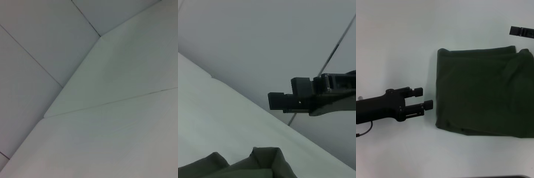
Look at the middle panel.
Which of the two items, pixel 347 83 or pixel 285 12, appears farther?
pixel 285 12

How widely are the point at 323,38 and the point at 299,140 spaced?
0.235m

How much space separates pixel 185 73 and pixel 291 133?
24.9cm

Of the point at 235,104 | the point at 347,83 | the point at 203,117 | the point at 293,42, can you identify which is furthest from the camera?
the point at 293,42

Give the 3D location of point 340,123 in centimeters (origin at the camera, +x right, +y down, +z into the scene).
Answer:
(16.1, 7.6, 85.1)

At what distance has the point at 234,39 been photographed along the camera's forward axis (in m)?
0.932

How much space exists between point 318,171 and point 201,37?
0.474m

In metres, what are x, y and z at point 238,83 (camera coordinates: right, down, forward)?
(-0.069, -0.013, 0.930)

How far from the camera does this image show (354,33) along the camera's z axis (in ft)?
2.764

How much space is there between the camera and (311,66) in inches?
34.36

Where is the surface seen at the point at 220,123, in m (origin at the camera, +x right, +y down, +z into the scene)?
(-0.074, 0.055, 0.608)

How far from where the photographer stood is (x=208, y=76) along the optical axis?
0.872 m

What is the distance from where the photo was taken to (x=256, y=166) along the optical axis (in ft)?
1.390

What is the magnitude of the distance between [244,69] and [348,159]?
31.6 cm

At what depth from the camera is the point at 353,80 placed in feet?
1.100

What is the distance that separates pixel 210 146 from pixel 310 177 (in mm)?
189

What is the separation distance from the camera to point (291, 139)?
2.465ft

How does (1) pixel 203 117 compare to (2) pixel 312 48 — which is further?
(2) pixel 312 48

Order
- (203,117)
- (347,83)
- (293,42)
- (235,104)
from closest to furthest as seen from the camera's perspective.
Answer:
(347,83) < (203,117) < (235,104) < (293,42)

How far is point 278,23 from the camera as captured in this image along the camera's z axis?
897mm

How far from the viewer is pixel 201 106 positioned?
640 millimetres

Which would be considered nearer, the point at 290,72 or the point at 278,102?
the point at 278,102

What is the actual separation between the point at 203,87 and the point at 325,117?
0.926 ft
